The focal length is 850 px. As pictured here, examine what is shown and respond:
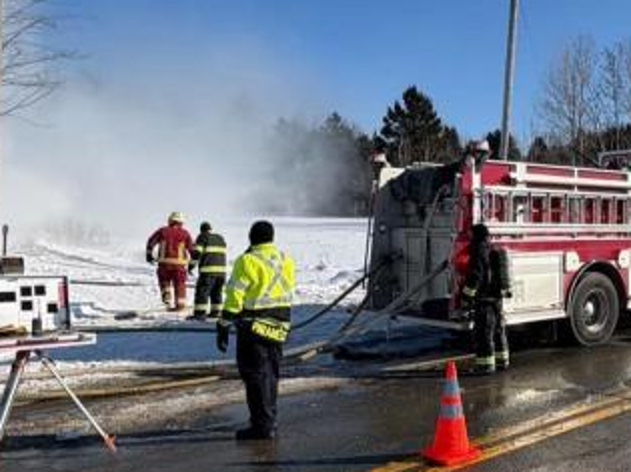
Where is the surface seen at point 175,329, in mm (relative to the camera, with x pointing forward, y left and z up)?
(11524, 1915, -1278)

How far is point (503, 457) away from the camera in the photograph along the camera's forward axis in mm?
5601

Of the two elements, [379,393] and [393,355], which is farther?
[393,355]

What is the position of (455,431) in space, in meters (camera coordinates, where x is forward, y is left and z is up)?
(5.51, -0.92, -1.28)

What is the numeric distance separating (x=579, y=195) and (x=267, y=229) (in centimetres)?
550

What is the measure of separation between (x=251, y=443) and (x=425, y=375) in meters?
3.07

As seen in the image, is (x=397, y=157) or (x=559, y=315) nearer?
(x=559, y=315)

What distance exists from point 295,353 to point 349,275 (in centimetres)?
1032

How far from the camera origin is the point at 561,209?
10.4 meters

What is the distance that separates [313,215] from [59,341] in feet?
231

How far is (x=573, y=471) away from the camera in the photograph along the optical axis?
5.29m

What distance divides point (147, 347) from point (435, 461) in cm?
582

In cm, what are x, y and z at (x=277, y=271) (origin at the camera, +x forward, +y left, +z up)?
(631, 28, -27)

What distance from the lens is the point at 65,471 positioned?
5.34 metres

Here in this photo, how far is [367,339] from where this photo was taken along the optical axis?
11.0 meters

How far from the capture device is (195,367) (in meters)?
8.96

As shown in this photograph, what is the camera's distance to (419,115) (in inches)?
2998

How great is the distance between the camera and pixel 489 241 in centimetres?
932

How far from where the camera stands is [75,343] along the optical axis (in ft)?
17.7

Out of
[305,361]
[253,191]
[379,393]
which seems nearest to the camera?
[379,393]

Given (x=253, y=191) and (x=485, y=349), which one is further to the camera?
(x=253, y=191)

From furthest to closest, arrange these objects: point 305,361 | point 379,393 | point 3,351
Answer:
point 305,361, point 379,393, point 3,351

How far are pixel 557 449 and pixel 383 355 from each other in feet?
14.0
